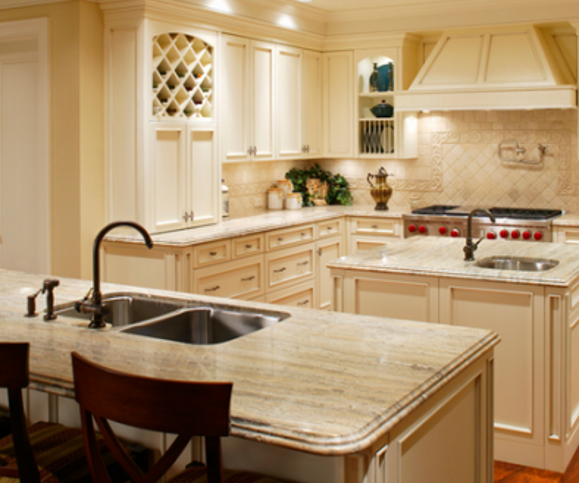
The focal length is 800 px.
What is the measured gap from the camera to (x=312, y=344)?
2424 mm

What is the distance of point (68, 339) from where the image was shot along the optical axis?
253 centimetres

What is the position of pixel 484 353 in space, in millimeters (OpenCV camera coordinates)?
(600, 344, 2431)

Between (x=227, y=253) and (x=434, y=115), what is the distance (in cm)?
270

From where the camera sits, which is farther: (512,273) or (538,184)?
(538,184)

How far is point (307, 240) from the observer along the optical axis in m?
6.35

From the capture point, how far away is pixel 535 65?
614cm

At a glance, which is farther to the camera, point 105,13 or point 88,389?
point 105,13

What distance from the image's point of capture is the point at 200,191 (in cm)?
563

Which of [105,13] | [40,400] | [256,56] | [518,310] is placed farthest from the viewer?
[256,56]

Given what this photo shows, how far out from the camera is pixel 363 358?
2.26m

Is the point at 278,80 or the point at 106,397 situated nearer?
the point at 106,397

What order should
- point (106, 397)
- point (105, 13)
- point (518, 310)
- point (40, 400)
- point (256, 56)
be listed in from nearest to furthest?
point (106, 397) → point (40, 400) → point (518, 310) → point (105, 13) → point (256, 56)

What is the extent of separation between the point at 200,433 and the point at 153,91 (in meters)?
3.89

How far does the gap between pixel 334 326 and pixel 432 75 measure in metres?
4.35

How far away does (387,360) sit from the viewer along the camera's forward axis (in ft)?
7.33

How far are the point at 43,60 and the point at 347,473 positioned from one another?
4141mm

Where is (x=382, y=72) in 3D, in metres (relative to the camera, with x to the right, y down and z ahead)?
(0.81, -1.47, 6.93)

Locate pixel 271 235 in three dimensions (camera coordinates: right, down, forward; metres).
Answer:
(-0.13, -0.04, 5.85)

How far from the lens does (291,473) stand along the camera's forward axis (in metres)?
1.96

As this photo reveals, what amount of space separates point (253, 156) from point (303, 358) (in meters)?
4.16

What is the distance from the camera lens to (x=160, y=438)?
2213 millimetres

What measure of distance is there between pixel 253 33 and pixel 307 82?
96 centimetres
